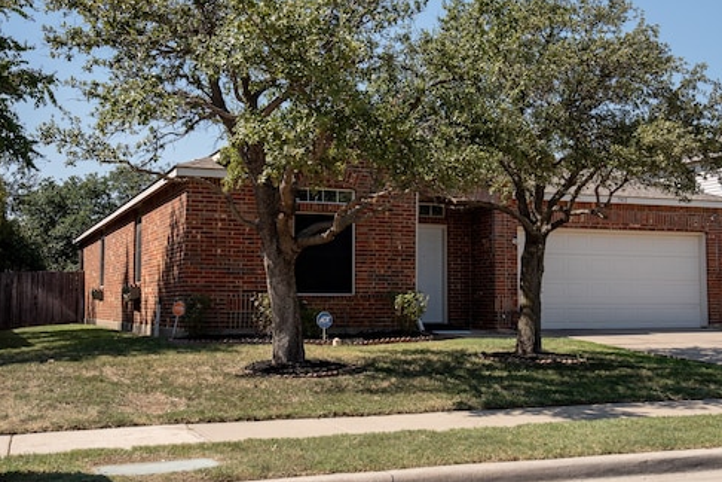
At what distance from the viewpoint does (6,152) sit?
17659 millimetres

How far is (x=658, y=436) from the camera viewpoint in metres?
8.76

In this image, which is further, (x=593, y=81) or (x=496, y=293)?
(x=496, y=293)

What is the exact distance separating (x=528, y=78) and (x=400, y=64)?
2.06m

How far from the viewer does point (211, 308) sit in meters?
17.0

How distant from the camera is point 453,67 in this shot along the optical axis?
36.0 feet

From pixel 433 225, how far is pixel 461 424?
36.2ft

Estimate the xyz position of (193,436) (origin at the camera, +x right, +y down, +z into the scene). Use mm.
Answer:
(-1647, 1927, 8909)

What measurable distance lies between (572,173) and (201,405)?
22.1 ft

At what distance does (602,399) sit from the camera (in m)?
11.4

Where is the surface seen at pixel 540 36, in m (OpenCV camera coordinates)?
(2.71, -3.09, 13.41)

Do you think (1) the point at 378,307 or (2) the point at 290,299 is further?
(1) the point at 378,307

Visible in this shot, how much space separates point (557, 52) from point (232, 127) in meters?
4.75

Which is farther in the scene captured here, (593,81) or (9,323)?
(9,323)

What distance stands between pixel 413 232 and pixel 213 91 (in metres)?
7.06

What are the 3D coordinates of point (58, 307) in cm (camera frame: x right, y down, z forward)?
(-982, 215, 2946)

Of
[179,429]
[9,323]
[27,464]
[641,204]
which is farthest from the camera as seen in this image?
[9,323]

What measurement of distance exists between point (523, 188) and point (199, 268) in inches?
251

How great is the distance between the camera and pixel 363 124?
10.3 meters

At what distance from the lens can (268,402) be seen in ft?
35.0

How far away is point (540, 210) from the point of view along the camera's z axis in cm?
1506

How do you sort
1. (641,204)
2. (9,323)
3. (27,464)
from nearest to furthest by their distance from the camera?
(27,464), (641,204), (9,323)

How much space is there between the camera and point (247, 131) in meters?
9.82
